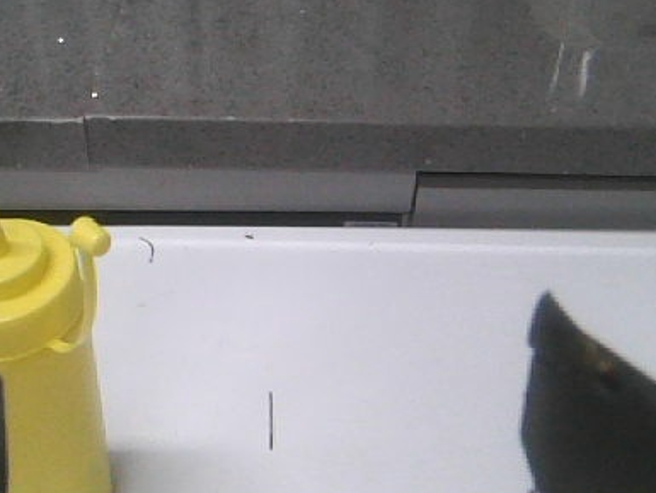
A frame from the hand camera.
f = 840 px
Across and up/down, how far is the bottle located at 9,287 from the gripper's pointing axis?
3.5 inches to the left, then 3.1 inches down.
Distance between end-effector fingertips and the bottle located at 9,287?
~8.2 inches.
